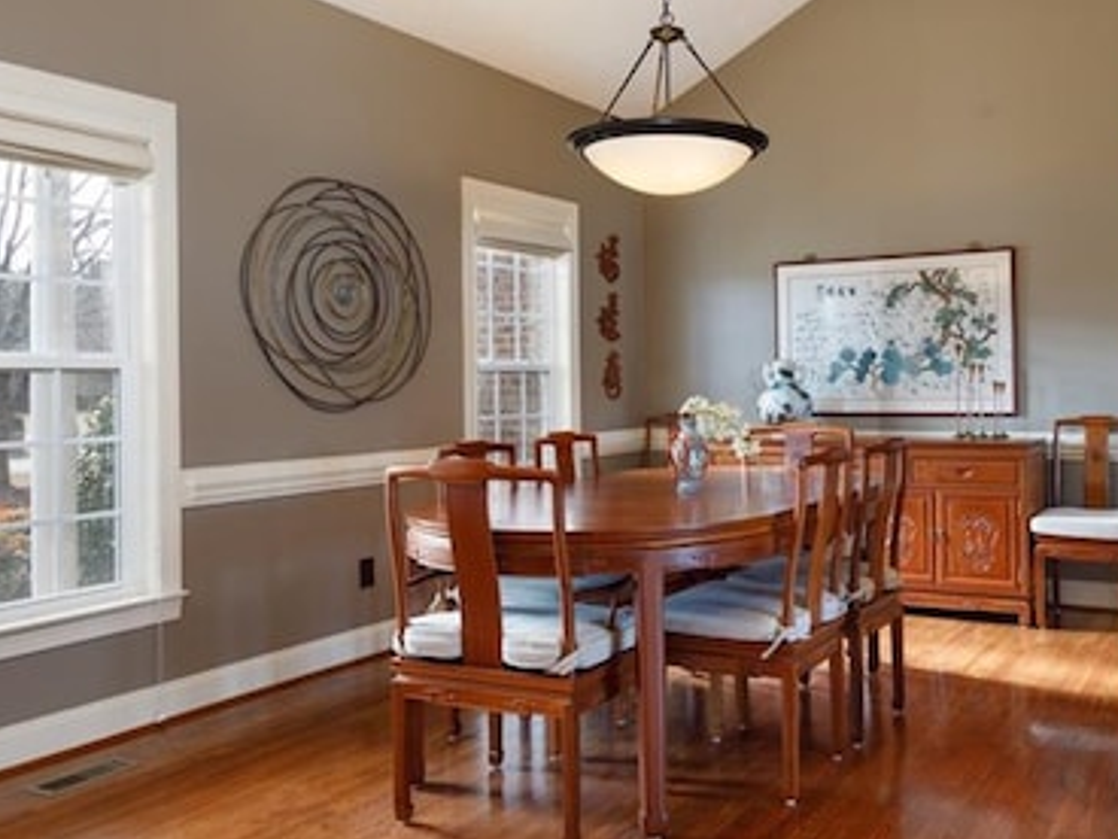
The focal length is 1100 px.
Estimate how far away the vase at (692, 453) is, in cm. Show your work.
Edge pixels: (686, 412), (692, 494)
True size ≈ 28.8 cm
Apparent size = √((692 - 686)² + (494 - 412)²) = 82 px
Distance = focal length · true size / apparent size = 1100 · 28.8 / 82 = 386.3 cm
